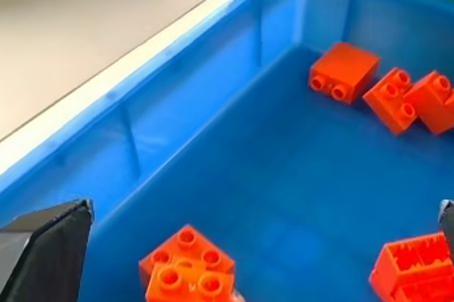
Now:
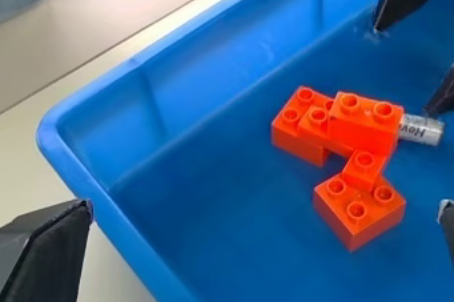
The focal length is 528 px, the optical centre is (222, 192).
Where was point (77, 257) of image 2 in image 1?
on the gripper
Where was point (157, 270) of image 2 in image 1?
out of view
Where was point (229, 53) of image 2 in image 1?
hidden
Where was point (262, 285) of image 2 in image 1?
out of view
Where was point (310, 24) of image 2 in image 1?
[123, 174]
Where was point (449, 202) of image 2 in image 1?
on the gripper
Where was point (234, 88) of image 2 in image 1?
hidden
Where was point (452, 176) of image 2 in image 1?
out of view
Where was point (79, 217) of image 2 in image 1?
on the gripper
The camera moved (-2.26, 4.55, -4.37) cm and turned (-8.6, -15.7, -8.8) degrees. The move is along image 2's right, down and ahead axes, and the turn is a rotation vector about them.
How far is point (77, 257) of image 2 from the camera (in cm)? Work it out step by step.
In image 1: it moves with the camera, so can't triangulate
Depth ≈ 9.4 cm
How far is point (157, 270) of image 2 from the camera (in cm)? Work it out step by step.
In image 1: out of view, so can't triangulate
Depth ≈ 17.7 cm
